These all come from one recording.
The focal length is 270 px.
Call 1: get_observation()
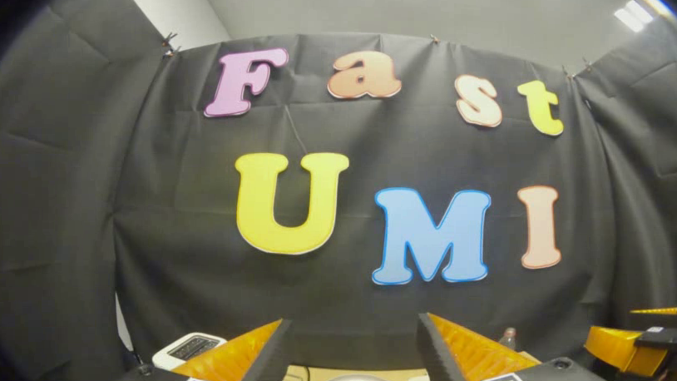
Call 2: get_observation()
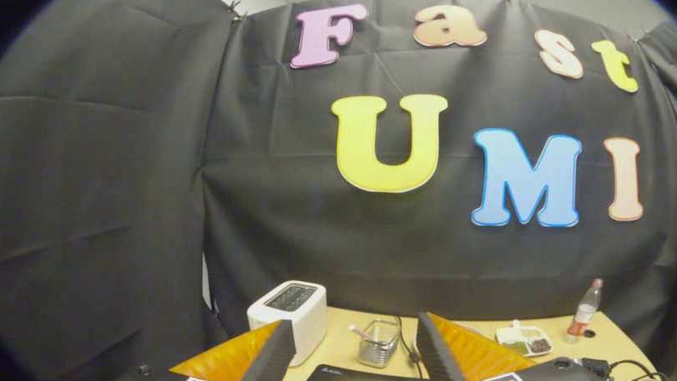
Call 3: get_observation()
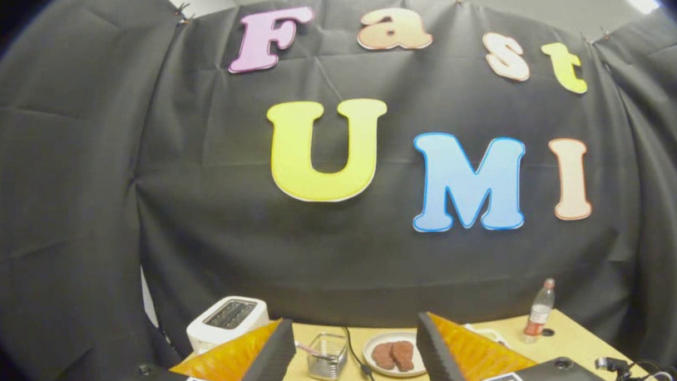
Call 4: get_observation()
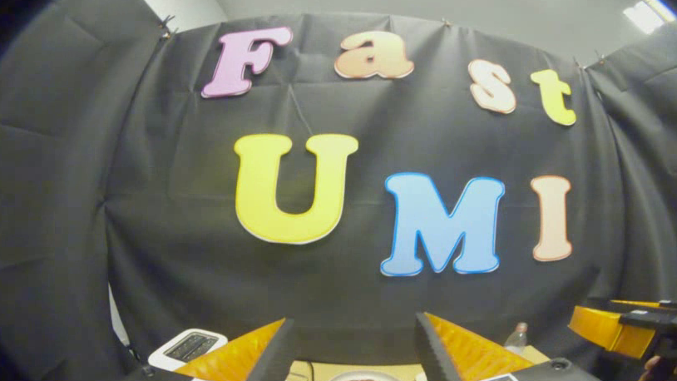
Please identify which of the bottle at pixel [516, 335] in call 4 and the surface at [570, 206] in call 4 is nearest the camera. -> the bottle at pixel [516, 335] in call 4
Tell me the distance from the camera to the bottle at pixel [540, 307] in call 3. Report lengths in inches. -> 20.4 inches
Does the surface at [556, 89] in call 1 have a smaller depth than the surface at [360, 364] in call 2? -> no
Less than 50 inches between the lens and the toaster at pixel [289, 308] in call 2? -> yes
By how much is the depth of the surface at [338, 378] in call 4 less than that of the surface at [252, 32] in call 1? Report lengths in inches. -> 72.4 inches
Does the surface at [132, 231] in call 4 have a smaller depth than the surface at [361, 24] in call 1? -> yes
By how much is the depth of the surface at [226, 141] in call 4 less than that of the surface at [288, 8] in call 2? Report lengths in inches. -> 5.6 inches
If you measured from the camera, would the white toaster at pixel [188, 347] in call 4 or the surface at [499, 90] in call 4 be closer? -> the white toaster at pixel [188, 347] in call 4
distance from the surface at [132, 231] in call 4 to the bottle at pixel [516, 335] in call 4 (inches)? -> 49.0 inches
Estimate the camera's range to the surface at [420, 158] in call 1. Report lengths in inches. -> 32.2 inches
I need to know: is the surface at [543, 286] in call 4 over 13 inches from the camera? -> yes
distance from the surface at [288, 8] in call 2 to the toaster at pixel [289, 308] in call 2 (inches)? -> 50.5 inches
